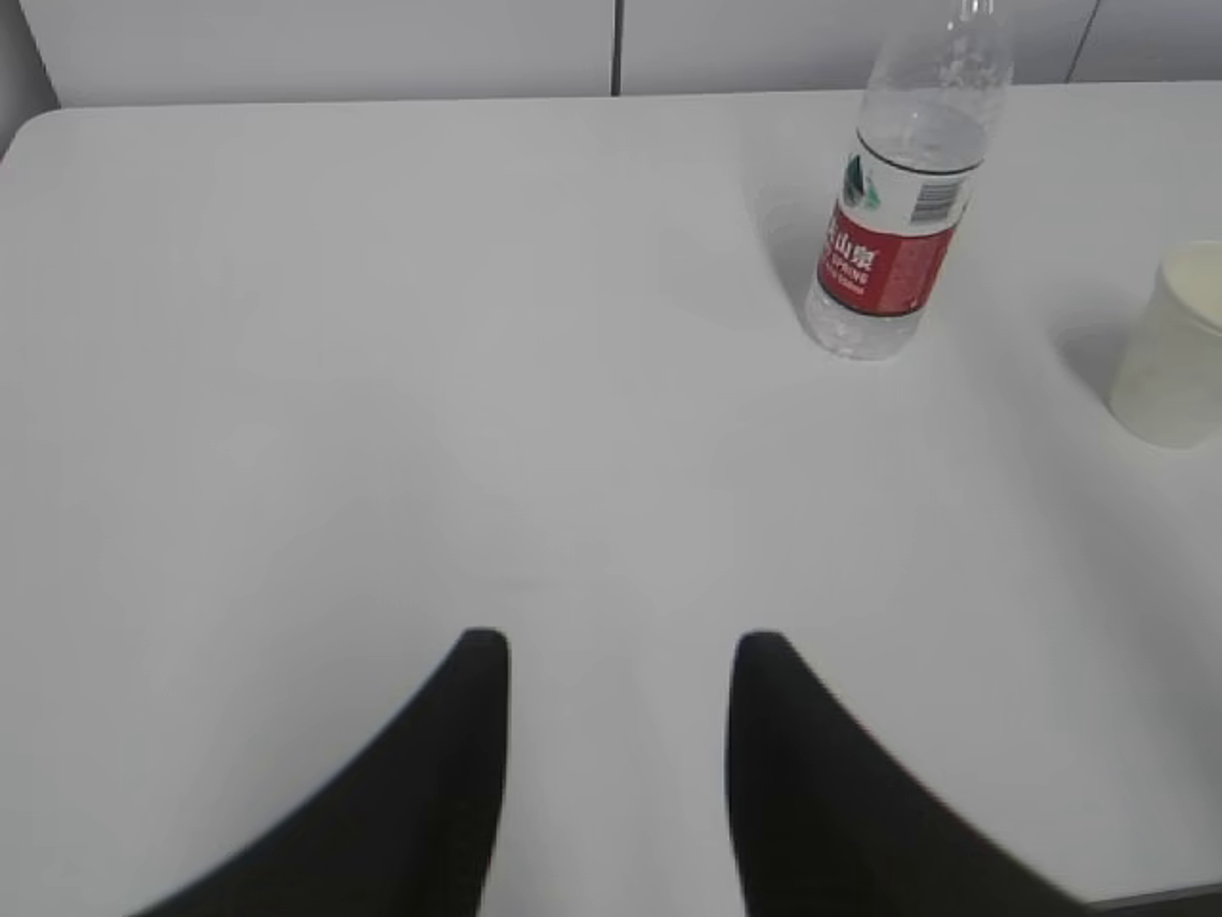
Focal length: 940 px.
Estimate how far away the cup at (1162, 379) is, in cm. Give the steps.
Real size ~ 9.3 cm
Edge pixels: (1162, 260), (1162, 446)
Size in the image = 446 - 260 = 186 px
Depth = focal length * real size / size in the image = 940 * 9.3 / 186 = 47.0 cm
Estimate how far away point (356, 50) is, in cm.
66.6
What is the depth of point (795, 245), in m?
0.581
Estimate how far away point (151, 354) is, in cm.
48.9
